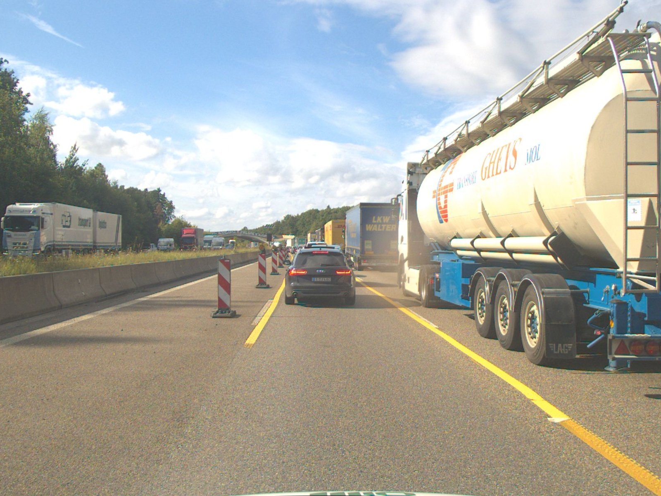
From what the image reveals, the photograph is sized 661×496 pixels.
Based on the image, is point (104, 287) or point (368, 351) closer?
point (368, 351)

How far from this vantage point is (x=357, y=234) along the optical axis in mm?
40490

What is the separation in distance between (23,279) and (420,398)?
33.9 ft

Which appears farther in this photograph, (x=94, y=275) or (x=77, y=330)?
(x=94, y=275)

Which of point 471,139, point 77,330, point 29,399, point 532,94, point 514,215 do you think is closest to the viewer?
point 29,399

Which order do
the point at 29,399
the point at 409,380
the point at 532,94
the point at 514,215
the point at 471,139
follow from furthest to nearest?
the point at 471,139 > the point at 514,215 > the point at 532,94 > the point at 409,380 > the point at 29,399

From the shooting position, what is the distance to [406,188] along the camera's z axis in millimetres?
20951

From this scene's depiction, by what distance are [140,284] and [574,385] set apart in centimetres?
1806

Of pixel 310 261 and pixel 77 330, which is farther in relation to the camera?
pixel 310 261

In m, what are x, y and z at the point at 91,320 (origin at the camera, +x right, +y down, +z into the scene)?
(-4.84, 1.39, 13.52)

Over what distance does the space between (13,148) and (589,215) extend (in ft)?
201

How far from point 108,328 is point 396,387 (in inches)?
266

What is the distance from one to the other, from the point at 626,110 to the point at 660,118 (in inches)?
12.7

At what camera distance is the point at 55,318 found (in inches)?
535

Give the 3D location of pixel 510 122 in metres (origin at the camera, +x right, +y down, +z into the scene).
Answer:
(3.07, -2.04, 11.38)

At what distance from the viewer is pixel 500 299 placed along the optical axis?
10.6 metres

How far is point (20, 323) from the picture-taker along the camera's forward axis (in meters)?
13.1

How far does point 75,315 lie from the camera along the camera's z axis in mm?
14206

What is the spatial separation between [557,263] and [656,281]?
2023mm

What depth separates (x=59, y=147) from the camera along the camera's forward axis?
69413 millimetres

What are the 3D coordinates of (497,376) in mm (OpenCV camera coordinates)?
(1972, 1452, 7917)

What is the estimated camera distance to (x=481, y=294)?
1178 centimetres

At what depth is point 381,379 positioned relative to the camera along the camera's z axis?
768 centimetres
